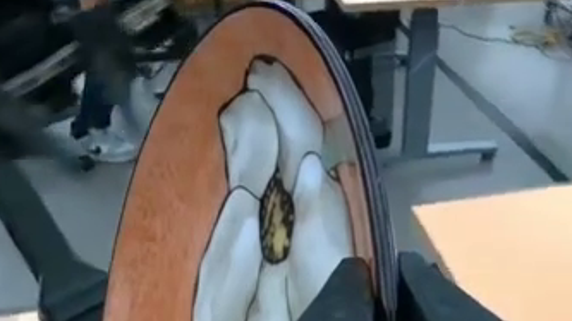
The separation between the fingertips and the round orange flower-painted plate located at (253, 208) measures 0.070 metres.
